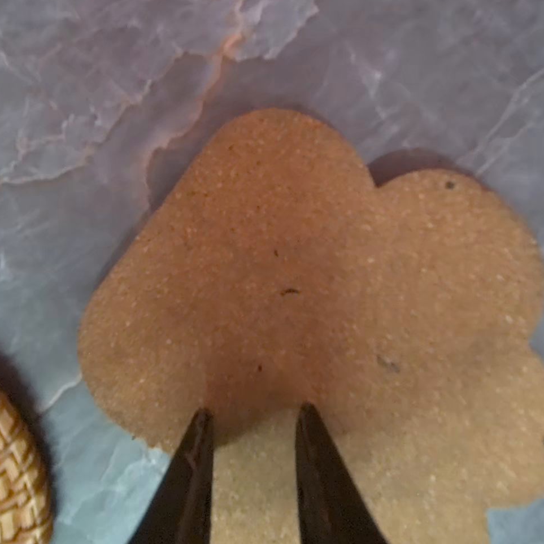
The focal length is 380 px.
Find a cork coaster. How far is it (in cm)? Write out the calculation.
Location: (299, 285)
Endpoints: (149, 221), (522, 503)
Span in pixels = √((522 - 149)² + (503 - 221)²) = 468 px
Physical span ≈ 12.1 cm
Distance from the camera = focal length · physical span / span in pixels = 380 · 12.1 / 468 = 9.8 cm
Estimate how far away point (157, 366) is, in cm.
10.0
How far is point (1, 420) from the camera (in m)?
0.10
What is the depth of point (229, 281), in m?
0.10
